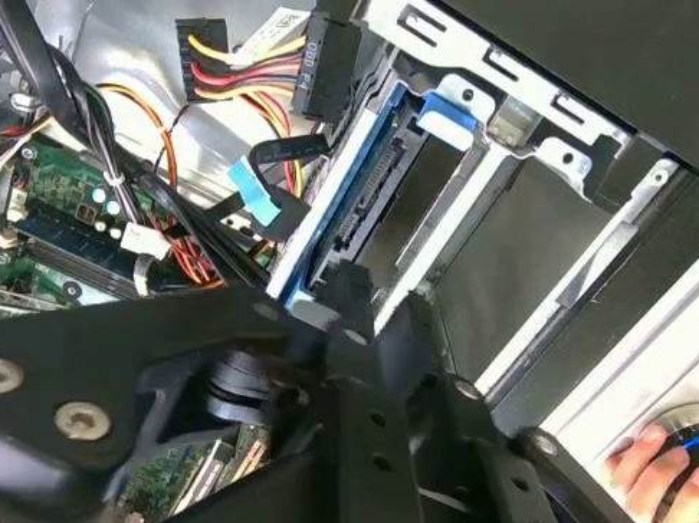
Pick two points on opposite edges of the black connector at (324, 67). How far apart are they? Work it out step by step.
Actual span ≈ 1.3 cm
Edge pixels: (302, 63), (353, 73)
Span in pixels = √((353 - 302)² + (73 - 63)²) = 52 px
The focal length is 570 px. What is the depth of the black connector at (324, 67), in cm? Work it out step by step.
Depth = focal length · actual span / span in pixels = 570 · 1.3 / 52 = 14.2 cm
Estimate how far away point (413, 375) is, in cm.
13.1
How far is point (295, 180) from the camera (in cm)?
25.5
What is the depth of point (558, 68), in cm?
14.2
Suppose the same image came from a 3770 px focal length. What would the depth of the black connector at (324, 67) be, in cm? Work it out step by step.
Depth = focal length · actual span / span in pixels = 3770 · 1.3 / 52 = 94.2 cm
